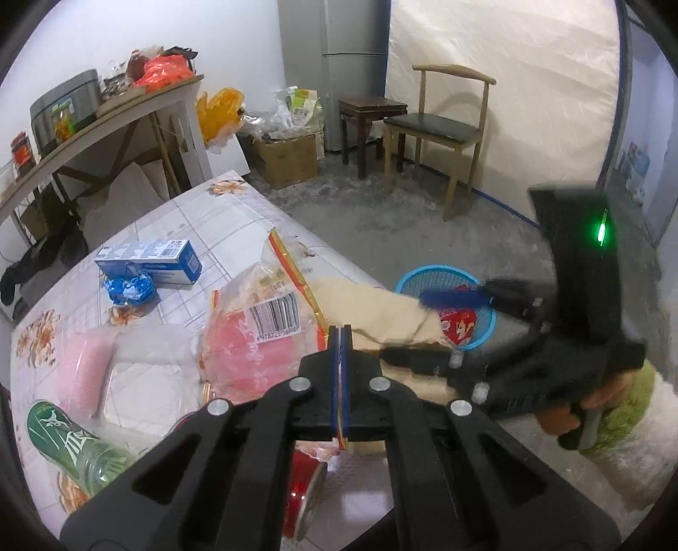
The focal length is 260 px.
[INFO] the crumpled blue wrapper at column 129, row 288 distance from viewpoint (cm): 23.2
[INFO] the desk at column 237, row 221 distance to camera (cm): 36.7
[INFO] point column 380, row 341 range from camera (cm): 18.9
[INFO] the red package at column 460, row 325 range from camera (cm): 62.3
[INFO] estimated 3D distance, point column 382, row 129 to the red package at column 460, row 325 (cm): 105.9
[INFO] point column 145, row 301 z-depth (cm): 25.0
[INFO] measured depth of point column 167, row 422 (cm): 16.4
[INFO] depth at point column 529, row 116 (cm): 86.5
